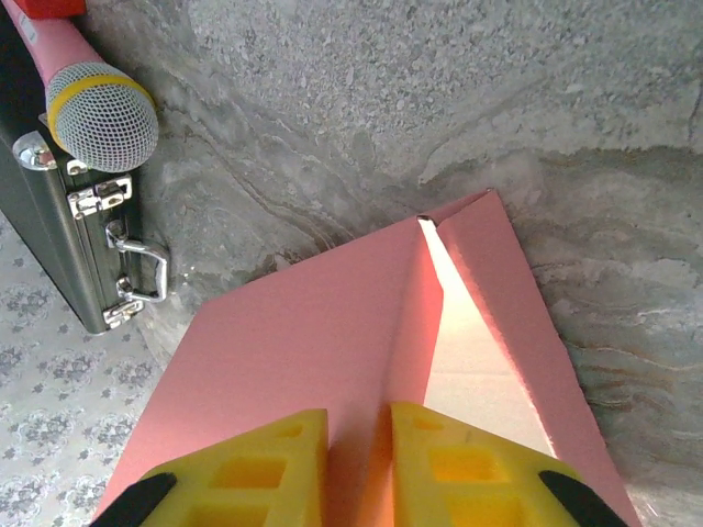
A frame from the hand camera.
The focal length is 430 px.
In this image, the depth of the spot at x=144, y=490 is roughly 6 cm.
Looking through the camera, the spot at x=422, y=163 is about 13 cm away.
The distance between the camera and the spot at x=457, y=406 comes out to 16 cm.
